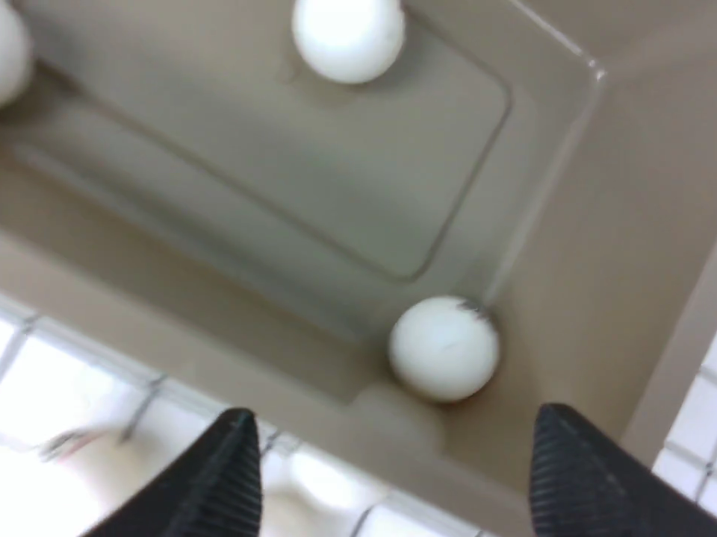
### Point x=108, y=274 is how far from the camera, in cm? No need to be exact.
Point x=108, y=274 appears at a camera distance of 17 cm.

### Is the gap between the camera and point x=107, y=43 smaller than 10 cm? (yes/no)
no

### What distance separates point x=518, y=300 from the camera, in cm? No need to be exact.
From where the picture was taken, point x=518, y=300 is about 27 cm away.

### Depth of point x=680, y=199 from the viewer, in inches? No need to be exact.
Relative to the camera, point x=680, y=199 sits at a depth of 9 in.

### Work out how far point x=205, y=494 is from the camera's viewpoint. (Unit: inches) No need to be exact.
The estimated depth of point x=205, y=494 from the camera is 3 in.

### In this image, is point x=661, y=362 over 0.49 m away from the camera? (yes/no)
no

